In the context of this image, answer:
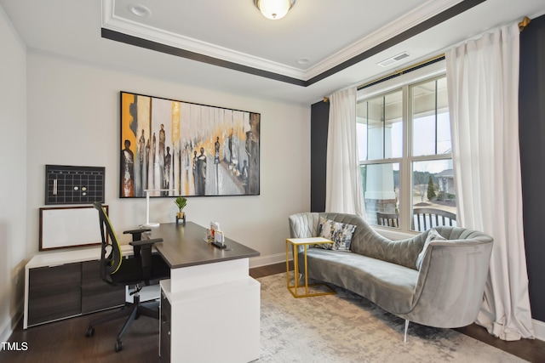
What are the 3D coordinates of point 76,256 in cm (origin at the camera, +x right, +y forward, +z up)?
(-191, 267, -73)

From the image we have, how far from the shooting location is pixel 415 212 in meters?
3.34

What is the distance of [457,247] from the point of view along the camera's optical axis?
2.09 meters

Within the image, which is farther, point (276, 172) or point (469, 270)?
point (276, 172)

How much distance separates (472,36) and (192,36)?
274cm

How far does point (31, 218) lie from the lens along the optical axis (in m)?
2.76

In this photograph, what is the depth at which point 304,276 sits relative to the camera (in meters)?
3.39

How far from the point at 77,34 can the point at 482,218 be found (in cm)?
402

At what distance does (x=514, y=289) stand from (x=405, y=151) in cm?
173

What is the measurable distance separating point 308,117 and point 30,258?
13.6 ft

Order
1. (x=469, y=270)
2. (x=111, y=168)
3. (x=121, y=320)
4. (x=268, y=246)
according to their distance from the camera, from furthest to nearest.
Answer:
1. (x=268, y=246)
2. (x=111, y=168)
3. (x=121, y=320)
4. (x=469, y=270)

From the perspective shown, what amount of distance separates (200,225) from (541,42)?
379 cm

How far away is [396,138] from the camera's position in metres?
3.56

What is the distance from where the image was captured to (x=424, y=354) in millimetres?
2061

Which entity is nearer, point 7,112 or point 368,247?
point 7,112

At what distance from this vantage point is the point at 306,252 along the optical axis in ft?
10.5

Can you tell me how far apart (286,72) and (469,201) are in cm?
261

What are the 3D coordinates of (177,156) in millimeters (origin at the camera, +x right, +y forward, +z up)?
(-1210, 3502, 315)

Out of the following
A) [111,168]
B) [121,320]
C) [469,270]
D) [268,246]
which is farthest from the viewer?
[268,246]

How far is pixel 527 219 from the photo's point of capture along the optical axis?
235cm

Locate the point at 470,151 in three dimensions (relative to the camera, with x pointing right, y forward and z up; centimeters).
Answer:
(188, 262, 28)

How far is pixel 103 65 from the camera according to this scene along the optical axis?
3109 millimetres

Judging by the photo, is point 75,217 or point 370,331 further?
point 75,217
